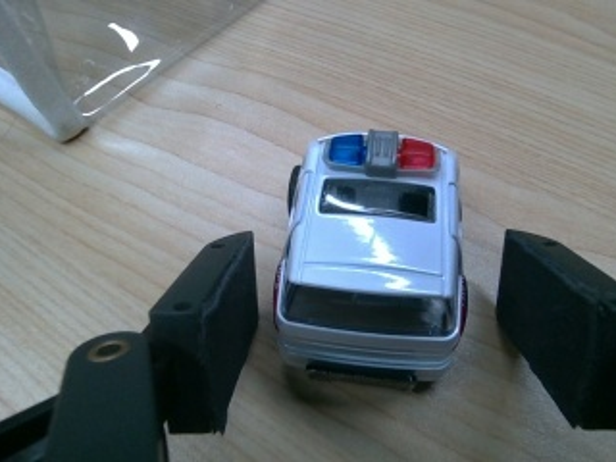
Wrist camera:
Please report the distance between the lens and the small white toy police car seen at (372,260). Reply in plain English. Answer: About 7.6cm.
Please report the distance between the lens and the point at (418,156). Reply in plain English. Answer: About 8.7cm.
Please report the distance between the lens and the point at (551,118). Reply in plain English. Answer: About 13.5cm.
Please report the distance between the lens and the point at (299,432). Reply in plain English. Answer: About 9.3cm.
Please report the distance between the lens and the point at (43,81). Reply in plain English. Answer: About 12.9cm.
Please report the distance between the lens and the point at (170,189). Reply in plain English. Answer: About 13.0cm.
depth of the point at (280,410)
Reply in plain English. Answer: The camera is 9.6cm from the point at (280,410).
Estimate depth: the point at (362,197). Reply in plain English. Answer: Roughly 8.6cm from the viewpoint.
